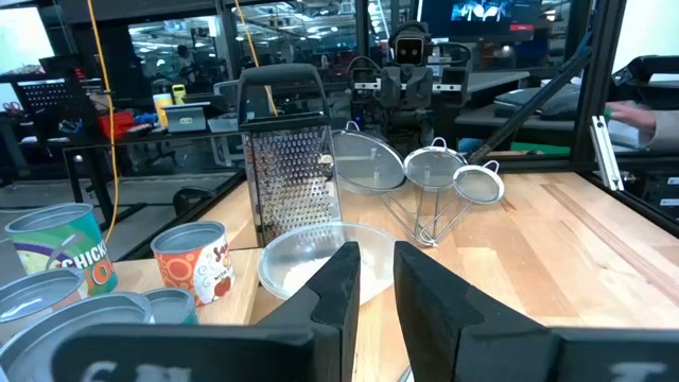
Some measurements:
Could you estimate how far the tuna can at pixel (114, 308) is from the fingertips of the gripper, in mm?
168 mm.
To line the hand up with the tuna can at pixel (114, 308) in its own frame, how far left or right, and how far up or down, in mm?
139 mm to the left, 71 mm down.
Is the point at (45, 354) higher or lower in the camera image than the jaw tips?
Lower.
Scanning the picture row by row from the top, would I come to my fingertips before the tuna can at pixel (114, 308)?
Yes.
